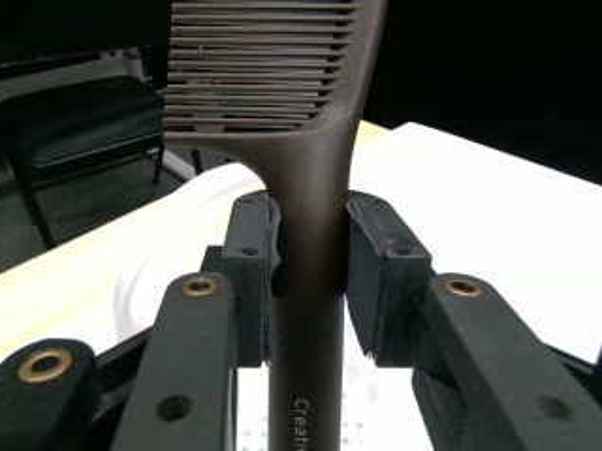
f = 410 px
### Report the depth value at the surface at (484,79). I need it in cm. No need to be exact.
around 106 centimeters

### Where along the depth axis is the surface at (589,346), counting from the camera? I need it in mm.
around 265 millimeters

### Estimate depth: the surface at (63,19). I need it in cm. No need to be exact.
around 76 centimeters

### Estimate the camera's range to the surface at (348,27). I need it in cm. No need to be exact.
around 10 centimeters

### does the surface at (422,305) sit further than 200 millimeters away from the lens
no

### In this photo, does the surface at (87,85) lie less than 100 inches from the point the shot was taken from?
yes

